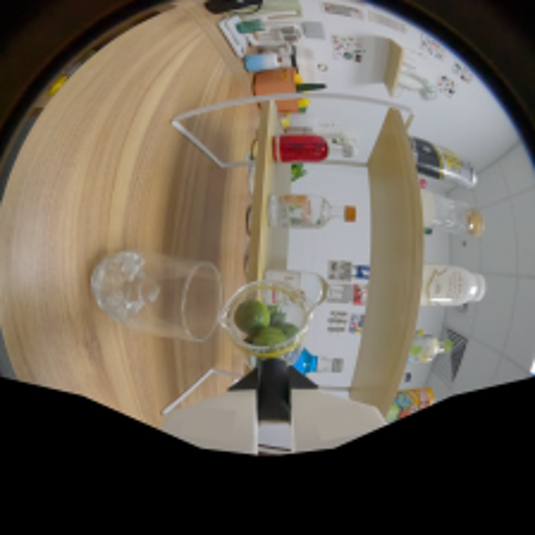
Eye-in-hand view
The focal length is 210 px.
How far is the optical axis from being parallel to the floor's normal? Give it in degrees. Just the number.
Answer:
77
